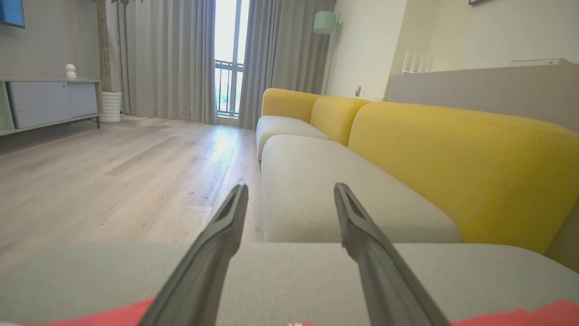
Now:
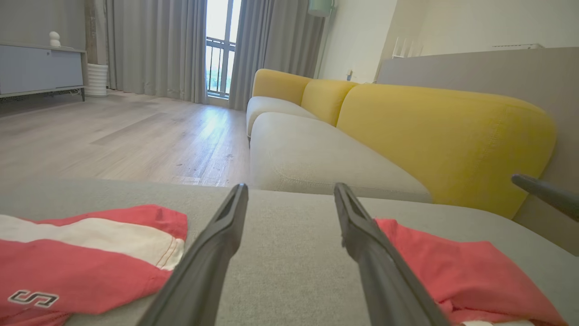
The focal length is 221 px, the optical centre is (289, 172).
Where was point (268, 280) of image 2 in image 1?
out of view
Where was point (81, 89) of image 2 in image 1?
[96, 117]
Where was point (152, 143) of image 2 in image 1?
[164, 171]
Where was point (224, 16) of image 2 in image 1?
[231, 39]
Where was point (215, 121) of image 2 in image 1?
[225, 142]
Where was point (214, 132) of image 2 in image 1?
[224, 155]
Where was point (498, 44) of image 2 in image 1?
[514, 57]
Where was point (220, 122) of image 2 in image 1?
[230, 142]
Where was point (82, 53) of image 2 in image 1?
[96, 83]
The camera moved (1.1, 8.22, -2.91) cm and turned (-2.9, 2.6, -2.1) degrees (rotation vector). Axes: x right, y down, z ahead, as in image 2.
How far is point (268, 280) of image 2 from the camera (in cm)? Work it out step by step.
In image 1: out of view, so can't triangulate
Depth by eye ≈ 22.4 cm
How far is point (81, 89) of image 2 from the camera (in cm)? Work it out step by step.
In image 1: (96, 117)
Lens distortion: too large to triangulate
Depth by eye ≈ 219.8 cm
